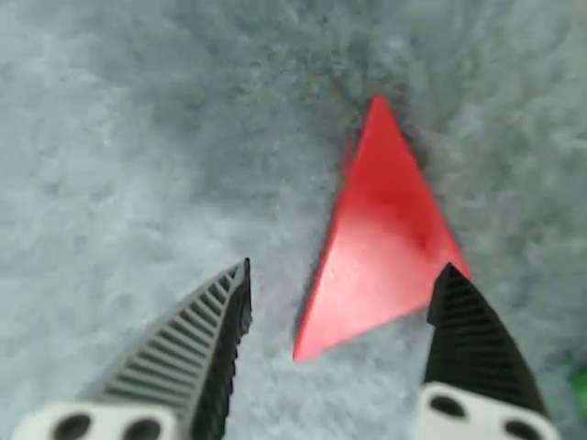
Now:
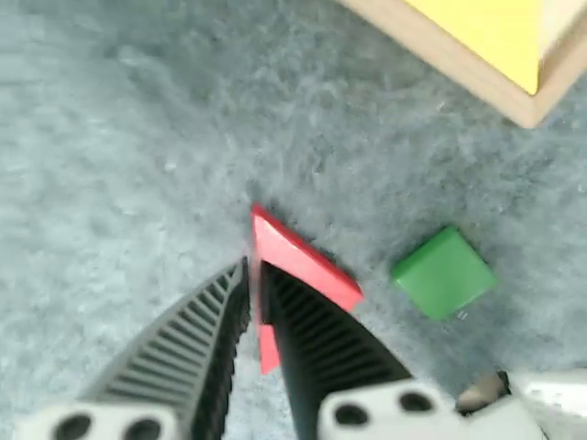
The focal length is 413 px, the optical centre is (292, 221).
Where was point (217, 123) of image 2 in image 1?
[451, 160]
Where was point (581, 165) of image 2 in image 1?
out of view
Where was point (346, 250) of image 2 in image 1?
[536, 347]
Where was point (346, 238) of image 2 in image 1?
[542, 333]
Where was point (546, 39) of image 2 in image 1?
out of view
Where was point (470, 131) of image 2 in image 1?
out of view
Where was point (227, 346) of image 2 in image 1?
on the gripper
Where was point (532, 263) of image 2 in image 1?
out of view
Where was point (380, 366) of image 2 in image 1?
on the gripper
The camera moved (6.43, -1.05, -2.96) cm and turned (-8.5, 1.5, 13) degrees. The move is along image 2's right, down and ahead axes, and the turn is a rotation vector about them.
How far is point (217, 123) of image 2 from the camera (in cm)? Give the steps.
Same point in image 1: (451, 160)
Lens distortion: small
With the camera's turn undone = (451, 160) rotated by (8.5, -1.5, -13) degrees = (420, 62)
Disparity in x = 420 - 217 = 203 px
Pixels from centre = 420 - 292 = 128 px
Depth = (focal length * move right - pixels from centre * move ahead) / disparity = (413 * 6.43 - 128 * (-2.96)) / 203 = (2655.59 - (-378.88)) / 203 = 3034.47 / 203 = 14.9 cm
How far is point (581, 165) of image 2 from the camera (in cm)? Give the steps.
Same point in image 1: out of view, so can't triangulate
Depth by eye: about 16.9 cm
